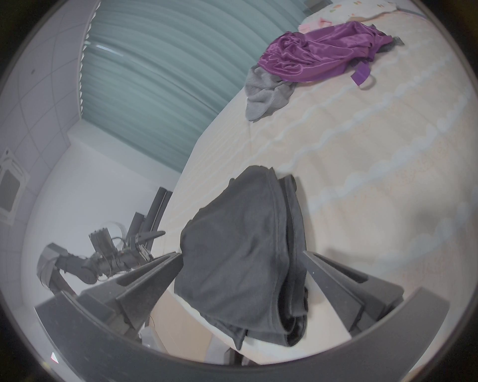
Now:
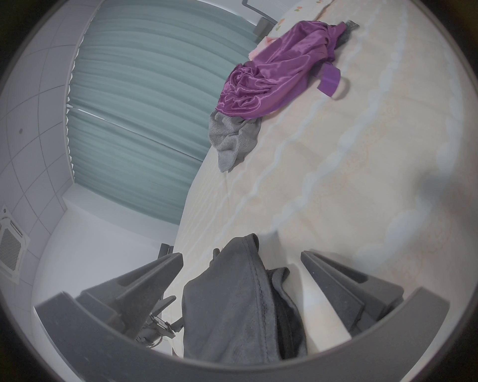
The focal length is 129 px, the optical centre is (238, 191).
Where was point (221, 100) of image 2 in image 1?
[264, 57]
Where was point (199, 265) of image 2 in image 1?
[209, 197]
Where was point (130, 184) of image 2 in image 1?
[140, 125]
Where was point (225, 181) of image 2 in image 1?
[248, 129]
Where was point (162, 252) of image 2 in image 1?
[158, 196]
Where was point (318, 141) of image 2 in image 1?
[339, 111]
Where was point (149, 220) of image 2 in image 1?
[152, 163]
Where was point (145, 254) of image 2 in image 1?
[143, 198]
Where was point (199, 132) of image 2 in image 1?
[221, 83]
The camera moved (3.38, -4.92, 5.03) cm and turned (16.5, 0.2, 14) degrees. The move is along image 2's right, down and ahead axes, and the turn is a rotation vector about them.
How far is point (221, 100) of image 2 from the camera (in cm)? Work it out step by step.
Same point in image 1: (264, 57)
Lens distortion: too large to triangulate
Estimated depth ≈ 29.2 cm
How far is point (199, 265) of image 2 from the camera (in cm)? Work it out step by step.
Same point in image 1: (209, 197)
Lens distortion: too large to triangulate
Estimated depth ≈ 28.8 cm
